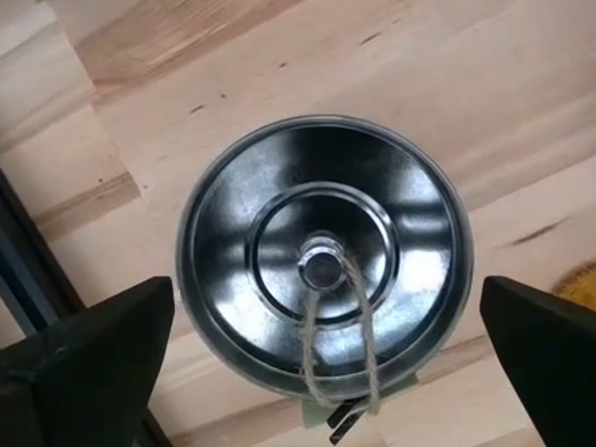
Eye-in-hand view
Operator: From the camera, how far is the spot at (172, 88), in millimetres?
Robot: About 189 millimetres
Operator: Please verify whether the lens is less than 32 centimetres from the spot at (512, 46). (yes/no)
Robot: Yes
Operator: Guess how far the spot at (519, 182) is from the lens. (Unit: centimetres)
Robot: About 19.1 centimetres
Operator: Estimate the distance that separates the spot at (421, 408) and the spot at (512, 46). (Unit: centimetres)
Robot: About 17.0 centimetres
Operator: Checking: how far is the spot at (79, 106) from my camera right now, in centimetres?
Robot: About 19.2 centimetres
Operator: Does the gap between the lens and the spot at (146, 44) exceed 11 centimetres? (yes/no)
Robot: Yes
